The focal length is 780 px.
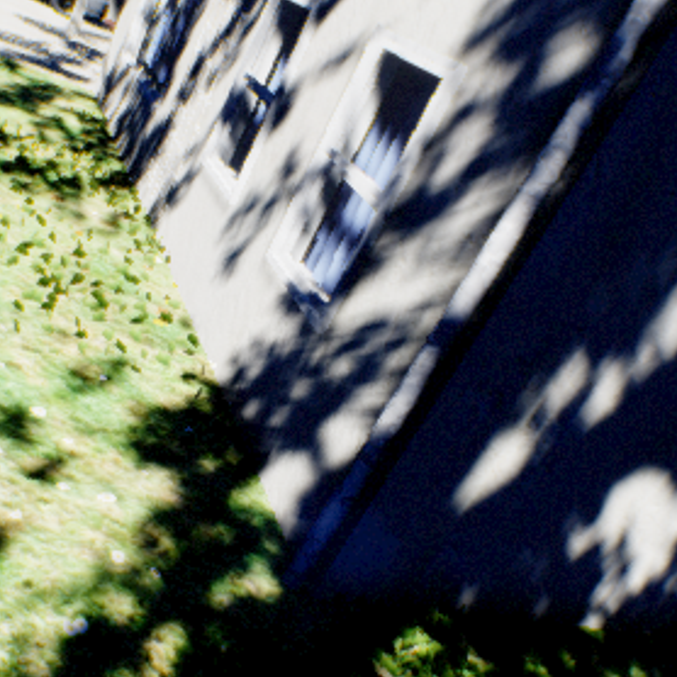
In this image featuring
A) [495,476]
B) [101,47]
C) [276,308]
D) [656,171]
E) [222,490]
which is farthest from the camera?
[101,47]

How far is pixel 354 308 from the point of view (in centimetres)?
433

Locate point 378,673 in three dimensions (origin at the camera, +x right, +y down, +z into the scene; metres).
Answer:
(0.18, 1.63, 3.76)

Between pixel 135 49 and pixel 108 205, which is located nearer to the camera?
pixel 108 205

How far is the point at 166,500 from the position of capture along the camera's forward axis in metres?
4.09

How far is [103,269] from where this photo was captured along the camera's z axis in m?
6.32

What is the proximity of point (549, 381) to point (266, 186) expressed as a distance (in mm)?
2759

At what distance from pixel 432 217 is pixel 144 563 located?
219cm

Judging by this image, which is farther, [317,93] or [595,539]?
[317,93]

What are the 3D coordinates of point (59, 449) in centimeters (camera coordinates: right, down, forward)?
(-150, 60, 401)

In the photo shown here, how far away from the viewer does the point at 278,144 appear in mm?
5677

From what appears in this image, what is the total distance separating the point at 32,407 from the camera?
413cm

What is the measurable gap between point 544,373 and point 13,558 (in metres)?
2.53

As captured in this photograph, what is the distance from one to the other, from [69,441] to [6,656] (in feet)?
4.63

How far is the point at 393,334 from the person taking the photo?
397cm

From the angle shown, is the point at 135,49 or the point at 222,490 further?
the point at 135,49

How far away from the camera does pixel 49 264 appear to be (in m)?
5.79

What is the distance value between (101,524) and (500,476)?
6.59 ft

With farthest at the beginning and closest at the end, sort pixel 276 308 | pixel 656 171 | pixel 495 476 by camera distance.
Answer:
pixel 276 308
pixel 495 476
pixel 656 171

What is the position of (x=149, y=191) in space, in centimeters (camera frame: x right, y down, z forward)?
(-203, -155, 813)

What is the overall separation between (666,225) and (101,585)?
9.57ft

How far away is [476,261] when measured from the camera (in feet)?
11.1

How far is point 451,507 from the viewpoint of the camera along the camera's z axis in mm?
4017
